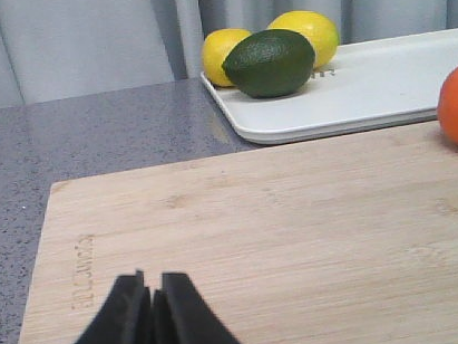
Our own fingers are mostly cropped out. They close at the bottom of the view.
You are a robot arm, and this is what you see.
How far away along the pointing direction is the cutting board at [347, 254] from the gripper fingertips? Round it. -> 5 inches
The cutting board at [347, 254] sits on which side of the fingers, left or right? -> Right
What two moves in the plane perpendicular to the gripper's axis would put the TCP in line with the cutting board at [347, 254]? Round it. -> 4 inches right, 2 inches down
